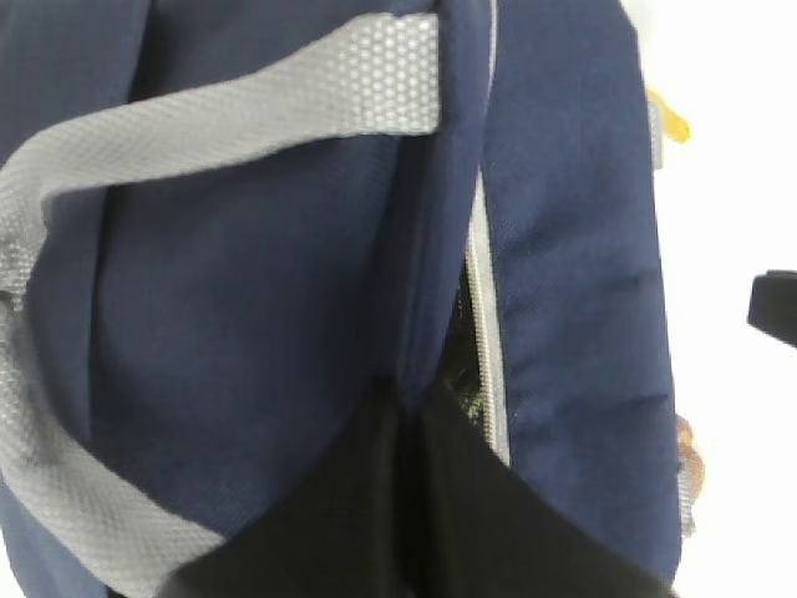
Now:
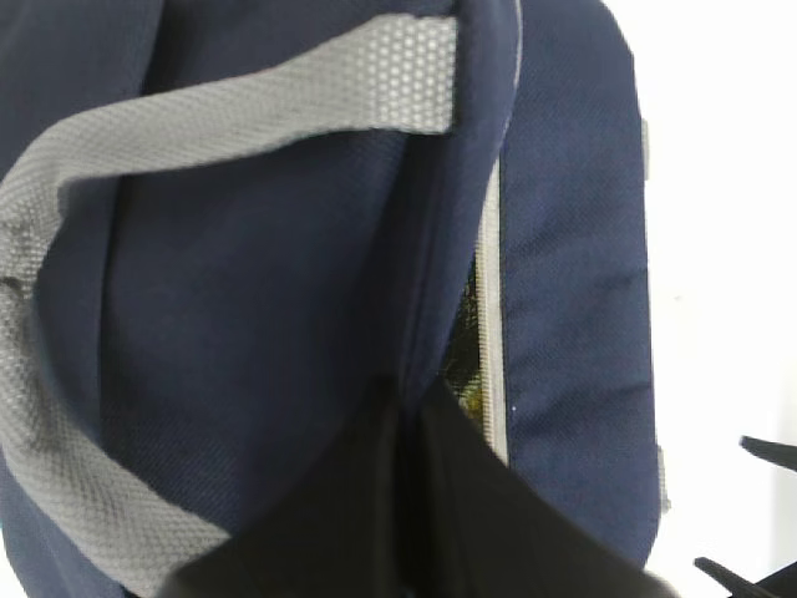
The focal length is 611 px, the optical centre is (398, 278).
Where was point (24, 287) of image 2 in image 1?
[13, 299]
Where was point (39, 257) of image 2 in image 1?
[27, 269]
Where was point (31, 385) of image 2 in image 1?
[25, 399]
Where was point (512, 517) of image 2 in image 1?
on the gripper
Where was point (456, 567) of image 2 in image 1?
on the gripper
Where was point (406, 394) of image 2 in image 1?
on the gripper
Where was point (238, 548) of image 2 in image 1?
on the gripper
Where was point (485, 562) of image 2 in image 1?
on the gripper
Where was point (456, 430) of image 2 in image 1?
on the gripper
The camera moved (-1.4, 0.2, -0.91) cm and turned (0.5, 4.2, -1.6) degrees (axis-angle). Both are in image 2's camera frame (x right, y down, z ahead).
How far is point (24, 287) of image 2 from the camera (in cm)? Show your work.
Match in image 1: (13, 299)
Lens distortion: small
With the camera's turn undone = (13, 299) rotated by (-0.5, -4.2, 1.6) degrees = (-53, 294)
Parallax in x = -53 − 24 = -77 px
Pixels from centre = -53 − 398 = -451 px
Depth = (focal length × move right − pixels from centre × move ahead) / parallax = (611 × (-1.4) − (-451) × (-0.91)) / (-77) = (-855.4 − 410.41) / (-77) = -1265.81 / (-77) = 16.4 cm
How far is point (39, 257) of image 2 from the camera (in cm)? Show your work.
Match in image 1: (27, 269)
Lens distortion: small
With the camera's turn undone = (27, 269) rotated by (-0.5, -4.2, 1.6) degrees = (-37, 263)
Parallax in x = -37 − 39 = -76 px
Pixels from centre = -37 − 398 = -435 px
Depth = (focal length × move right − pixels from centre × move ahead) / parallax = (611 × (-1.4) − (-435) × (-0.91)) / (-76) = (-855.4 − 395.85) / (-76) = -1251.25 / (-76) = 16.5 cm
